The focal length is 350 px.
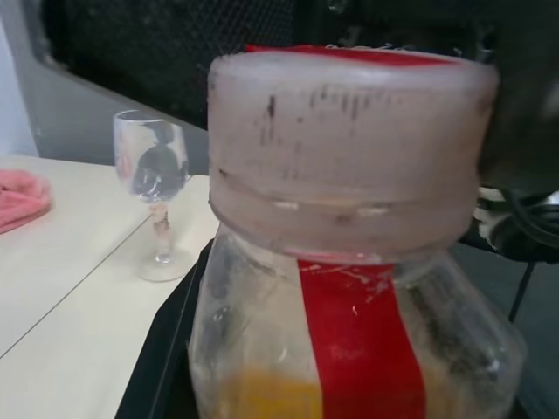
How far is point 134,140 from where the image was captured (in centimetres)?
30.2

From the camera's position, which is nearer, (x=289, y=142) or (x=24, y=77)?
(x=289, y=142)

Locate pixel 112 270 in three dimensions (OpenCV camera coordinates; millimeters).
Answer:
(-190, 66, 385)

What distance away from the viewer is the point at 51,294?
34.7 centimetres

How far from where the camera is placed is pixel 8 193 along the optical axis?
46.5 centimetres

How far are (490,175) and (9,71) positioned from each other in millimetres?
889

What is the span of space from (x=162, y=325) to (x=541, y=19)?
0.093 metres

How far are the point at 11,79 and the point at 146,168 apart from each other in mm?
605

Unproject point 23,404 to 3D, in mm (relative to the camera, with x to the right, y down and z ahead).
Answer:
(-186, 140, 246)

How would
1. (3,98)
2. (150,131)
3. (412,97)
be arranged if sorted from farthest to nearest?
(3,98), (150,131), (412,97)

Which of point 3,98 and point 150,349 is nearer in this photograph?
point 150,349

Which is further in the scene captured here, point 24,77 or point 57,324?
point 24,77

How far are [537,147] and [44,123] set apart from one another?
2.915 feet

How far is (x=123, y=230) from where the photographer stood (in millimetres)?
460

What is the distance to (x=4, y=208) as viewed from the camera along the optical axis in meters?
0.455

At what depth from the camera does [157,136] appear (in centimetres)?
30.9

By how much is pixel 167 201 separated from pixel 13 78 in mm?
604

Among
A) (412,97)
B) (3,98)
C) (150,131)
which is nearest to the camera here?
(412,97)

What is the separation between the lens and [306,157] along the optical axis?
53 mm

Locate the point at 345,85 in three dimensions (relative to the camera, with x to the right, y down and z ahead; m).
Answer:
(0.009, -0.017, 0.047)

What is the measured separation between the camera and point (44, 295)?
0.345 meters

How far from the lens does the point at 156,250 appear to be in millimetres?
422

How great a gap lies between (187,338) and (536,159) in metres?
0.070
